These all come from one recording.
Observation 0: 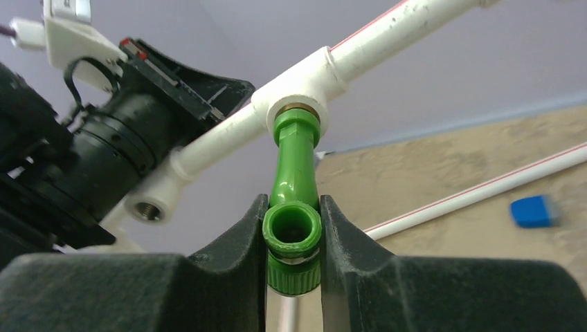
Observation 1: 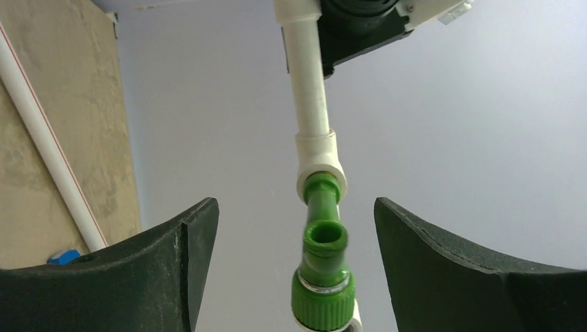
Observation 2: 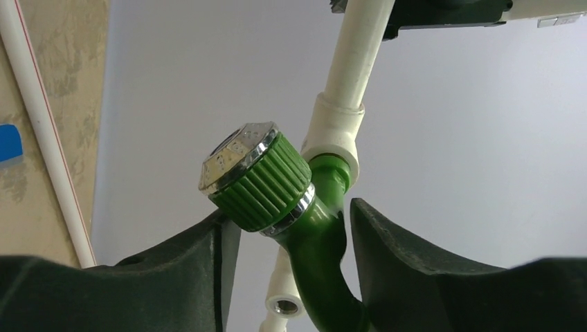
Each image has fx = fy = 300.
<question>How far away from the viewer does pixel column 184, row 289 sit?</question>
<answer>73 millimeters</answer>
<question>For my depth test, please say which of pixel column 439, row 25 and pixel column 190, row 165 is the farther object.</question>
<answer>pixel column 190, row 165</answer>
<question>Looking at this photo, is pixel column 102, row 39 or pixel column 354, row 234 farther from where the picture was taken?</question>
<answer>pixel column 102, row 39</answer>
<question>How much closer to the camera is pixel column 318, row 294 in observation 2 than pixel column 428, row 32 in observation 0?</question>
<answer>57 millimeters</answer>
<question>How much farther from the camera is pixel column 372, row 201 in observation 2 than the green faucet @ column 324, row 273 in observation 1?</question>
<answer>503 millimeters</answer>
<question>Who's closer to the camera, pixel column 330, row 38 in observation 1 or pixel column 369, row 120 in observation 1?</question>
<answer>pixel column 330, row 38 in observation 1</answer>
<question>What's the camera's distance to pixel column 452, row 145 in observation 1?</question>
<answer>655 millimeters</answer>
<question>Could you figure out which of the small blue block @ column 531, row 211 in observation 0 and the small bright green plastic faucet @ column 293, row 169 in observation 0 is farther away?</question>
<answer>the small blue block</answer>
